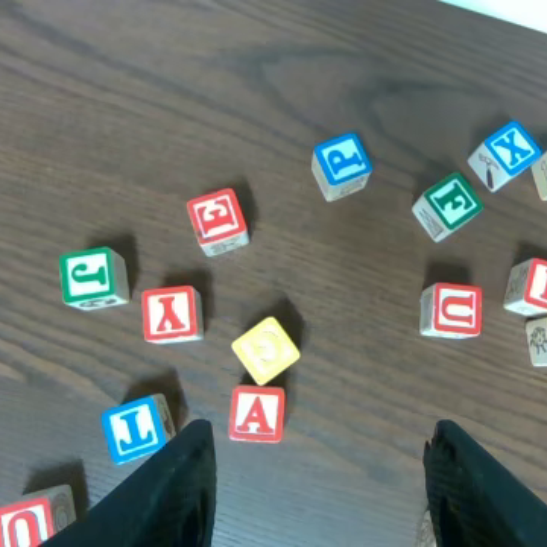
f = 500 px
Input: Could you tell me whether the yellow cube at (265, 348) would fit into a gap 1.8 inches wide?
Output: yes
